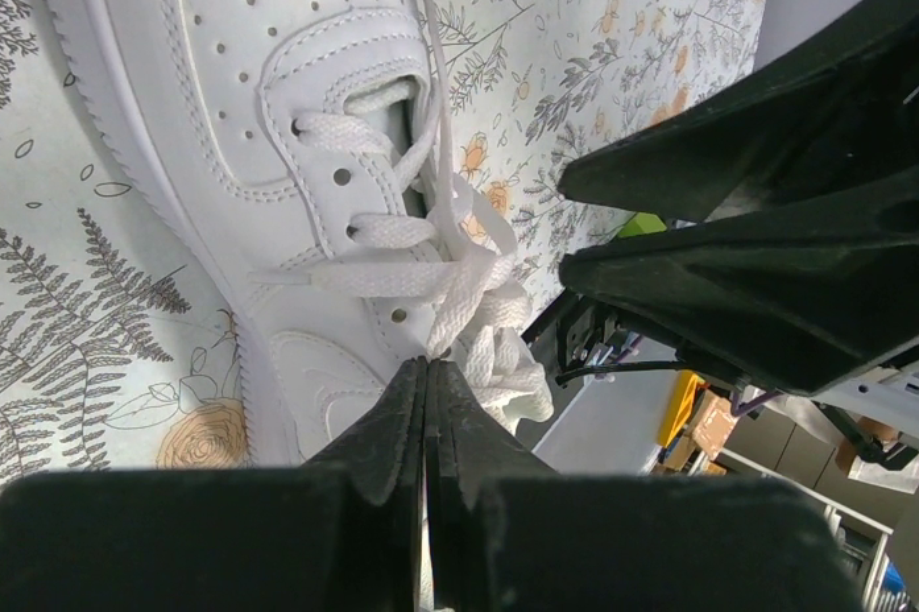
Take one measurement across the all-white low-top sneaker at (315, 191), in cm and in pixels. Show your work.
True size ≈ 7.3 cm
Edge pixels: (185, 241), (450, 140)
Apparent size = sqrt((450 - 185)^2 + (241 - 140)^2) = 284 px
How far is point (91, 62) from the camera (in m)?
0.134
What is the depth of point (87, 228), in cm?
16.3
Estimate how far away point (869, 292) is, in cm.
13.9
